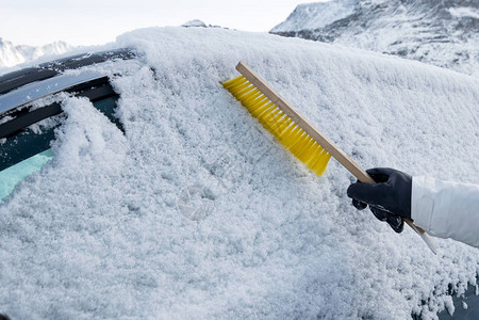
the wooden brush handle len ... 44.7 cm.
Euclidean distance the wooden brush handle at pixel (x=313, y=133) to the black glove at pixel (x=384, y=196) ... 15.3 cm.
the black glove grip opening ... 10.0 cm.
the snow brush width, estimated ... 5.7 cm.
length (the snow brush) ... 44.5 cm.
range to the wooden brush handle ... 74.1 cm.
